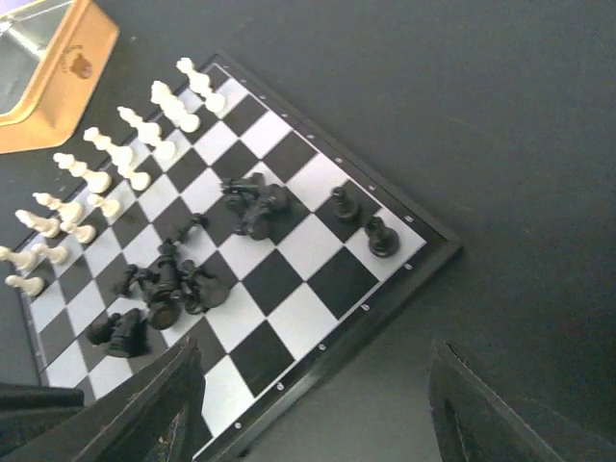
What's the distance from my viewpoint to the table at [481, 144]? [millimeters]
228 mm

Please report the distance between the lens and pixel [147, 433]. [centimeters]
6.6 cm

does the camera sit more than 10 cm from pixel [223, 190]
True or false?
true

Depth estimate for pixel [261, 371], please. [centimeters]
21.0 cm

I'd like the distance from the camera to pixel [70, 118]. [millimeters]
415 mm

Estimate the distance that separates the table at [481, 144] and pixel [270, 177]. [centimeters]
13.6 cm

